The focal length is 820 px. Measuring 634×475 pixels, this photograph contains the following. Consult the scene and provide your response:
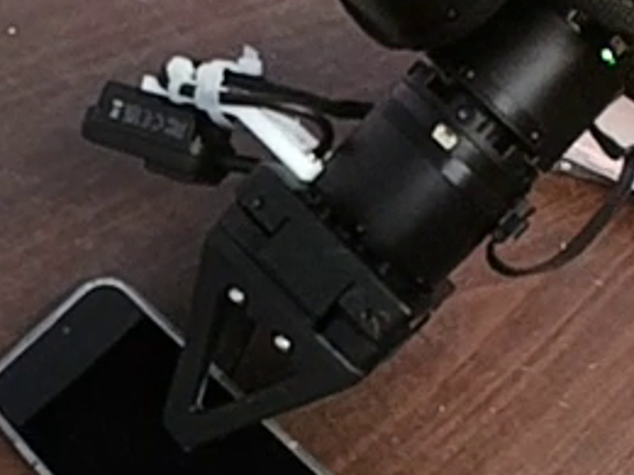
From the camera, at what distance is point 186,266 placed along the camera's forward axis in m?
0.36

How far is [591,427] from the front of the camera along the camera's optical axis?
1.113 feet

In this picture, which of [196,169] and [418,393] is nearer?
[196,169]

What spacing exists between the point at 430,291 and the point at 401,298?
31mm

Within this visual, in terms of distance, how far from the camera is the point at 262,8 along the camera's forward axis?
489 mm

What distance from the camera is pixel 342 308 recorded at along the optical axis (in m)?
0.24

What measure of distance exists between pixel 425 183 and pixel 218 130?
8.6 cm

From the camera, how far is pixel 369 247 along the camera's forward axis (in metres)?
0.25

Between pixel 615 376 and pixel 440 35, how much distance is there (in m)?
0.21

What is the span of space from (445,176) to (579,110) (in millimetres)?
47

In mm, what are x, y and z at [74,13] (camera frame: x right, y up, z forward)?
(-143, 137, 467)

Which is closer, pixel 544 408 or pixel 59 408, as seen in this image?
pixel 59 408

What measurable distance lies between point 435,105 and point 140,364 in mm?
158

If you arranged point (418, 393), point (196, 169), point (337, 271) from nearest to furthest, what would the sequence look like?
point (337, 271)
point (196, 169)
point (418, 393)

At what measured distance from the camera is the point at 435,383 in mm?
342

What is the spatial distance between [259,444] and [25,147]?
199 mm

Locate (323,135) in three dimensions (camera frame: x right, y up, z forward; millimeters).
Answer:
(2, 35, 278)

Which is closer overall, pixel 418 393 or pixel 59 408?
pixel 59 408

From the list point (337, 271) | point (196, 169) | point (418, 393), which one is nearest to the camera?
point (337, 271)

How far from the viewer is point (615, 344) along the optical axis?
36.8cm

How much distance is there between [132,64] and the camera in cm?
44.2

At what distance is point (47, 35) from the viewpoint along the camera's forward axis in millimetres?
451

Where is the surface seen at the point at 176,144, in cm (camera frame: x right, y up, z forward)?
(-4.8, 3.2, 28.0)
